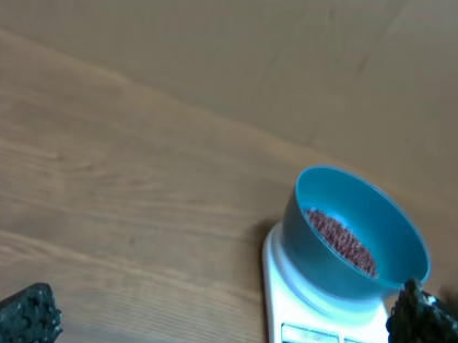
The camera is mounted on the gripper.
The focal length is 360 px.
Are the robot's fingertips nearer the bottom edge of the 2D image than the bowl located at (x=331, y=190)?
Yes.

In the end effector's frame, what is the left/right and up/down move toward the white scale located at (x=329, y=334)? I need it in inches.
It's 3.9in to the right and 8.9in down in the gripper's frame.

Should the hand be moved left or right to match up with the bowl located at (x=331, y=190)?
Right, judging by the image.

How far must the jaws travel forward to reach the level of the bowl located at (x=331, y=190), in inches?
About 13.2in, forward only.

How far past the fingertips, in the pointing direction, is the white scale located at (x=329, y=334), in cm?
18.1cm forward.

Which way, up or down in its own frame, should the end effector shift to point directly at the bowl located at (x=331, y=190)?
For pointing at the bowl located at (x=331, y=190), the required vertical shift in gripper coordinates is down.

